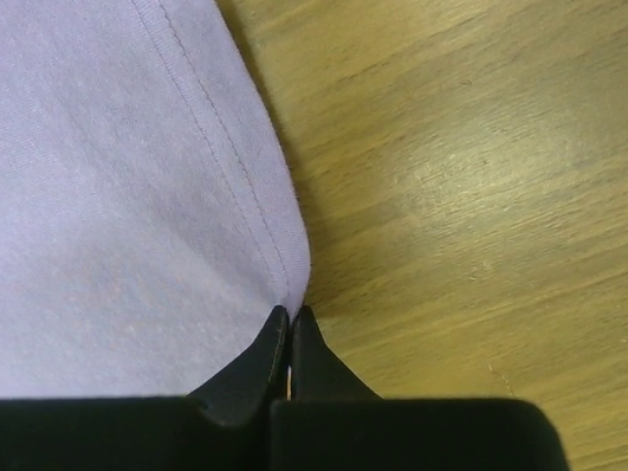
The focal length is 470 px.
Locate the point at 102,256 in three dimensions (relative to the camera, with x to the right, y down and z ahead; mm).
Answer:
(-71, 7, 155)

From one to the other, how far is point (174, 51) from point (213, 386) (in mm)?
89

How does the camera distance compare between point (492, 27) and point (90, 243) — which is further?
point (90, 243)

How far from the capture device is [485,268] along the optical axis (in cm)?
14.3

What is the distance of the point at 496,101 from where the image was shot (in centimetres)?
12.5

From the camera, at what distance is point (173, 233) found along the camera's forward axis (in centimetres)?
14.8

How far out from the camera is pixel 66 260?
15.8 cm

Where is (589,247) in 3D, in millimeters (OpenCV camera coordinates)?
(83, 4, 139)

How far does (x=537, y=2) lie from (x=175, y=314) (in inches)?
5.56

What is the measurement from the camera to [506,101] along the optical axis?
0.124 metres

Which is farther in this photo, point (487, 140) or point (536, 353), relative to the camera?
point (536, 353)

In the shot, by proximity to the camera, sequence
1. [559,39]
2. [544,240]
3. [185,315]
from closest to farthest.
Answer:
1. [559,39]
2. [544,240]
3. [185,315]

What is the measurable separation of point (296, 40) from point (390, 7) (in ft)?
0.082

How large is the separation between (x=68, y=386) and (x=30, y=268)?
0.171 feet

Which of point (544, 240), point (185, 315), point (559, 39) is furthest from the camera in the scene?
point (185, 315)

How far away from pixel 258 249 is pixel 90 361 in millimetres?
86

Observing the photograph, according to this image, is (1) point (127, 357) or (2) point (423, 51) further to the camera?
(1) point (127, 357)

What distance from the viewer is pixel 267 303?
154mm

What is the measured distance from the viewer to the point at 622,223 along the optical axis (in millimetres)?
135

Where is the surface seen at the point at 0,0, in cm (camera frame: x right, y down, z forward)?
(-8.2, -6.1, 12.2)

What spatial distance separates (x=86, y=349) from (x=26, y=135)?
0.080 meters

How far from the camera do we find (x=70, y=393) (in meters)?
0.180

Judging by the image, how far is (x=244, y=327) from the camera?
159 millimetres
